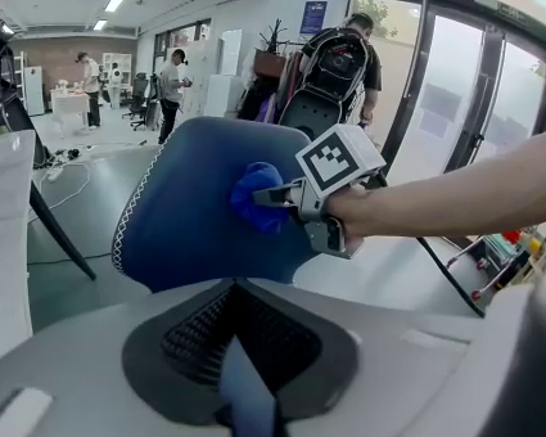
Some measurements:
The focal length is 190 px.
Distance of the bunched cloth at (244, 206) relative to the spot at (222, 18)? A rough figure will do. Approx. 3913mm.
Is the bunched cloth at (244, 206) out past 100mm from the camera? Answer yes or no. Yes.
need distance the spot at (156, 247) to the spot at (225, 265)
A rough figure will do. Approx. 151mm.
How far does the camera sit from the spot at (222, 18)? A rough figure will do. Approx. 2202mm.
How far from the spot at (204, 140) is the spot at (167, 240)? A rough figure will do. Approx. 165mm.
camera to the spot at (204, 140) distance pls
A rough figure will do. Approx. 265mm.
